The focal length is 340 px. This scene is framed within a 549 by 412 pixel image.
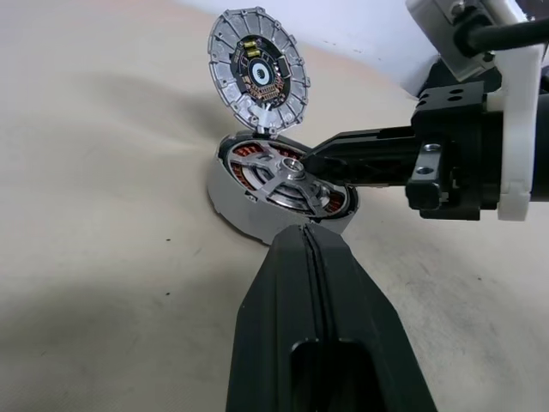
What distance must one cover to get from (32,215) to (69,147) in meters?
0.061

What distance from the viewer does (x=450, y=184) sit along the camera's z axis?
5.81 inches

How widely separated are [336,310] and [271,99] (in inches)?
8.43

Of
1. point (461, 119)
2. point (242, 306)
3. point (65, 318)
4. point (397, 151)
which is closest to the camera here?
point (242, 306)

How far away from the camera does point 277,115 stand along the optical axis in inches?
9.86

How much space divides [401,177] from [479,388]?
0.112 metres

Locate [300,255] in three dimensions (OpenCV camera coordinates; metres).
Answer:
(0.006, 0.011, 0.077)

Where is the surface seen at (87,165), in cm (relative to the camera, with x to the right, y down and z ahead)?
(-10.3, -2.3, 18.7)

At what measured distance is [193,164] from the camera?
0.227 metres

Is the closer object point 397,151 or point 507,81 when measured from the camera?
point 507,81

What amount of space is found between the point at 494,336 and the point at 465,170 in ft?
0.400

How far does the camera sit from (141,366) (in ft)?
0.378

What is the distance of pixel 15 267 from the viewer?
0.127 metres

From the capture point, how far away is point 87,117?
22.3 centimetres

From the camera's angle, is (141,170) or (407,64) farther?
(407,64)

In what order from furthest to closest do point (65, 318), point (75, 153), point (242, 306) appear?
point (75, 153) → point (65, 318) → point (242, 306)

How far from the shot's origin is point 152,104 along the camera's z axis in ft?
0.884

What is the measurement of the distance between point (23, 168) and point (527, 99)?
0.735 ft

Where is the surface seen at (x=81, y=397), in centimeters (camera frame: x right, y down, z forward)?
(-5.9, 5.9, 10.2)

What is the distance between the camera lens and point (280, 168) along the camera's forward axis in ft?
0.689

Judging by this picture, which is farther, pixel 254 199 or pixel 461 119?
pixel 254 199

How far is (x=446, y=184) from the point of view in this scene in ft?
0.474

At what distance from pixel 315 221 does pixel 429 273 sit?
0.105m
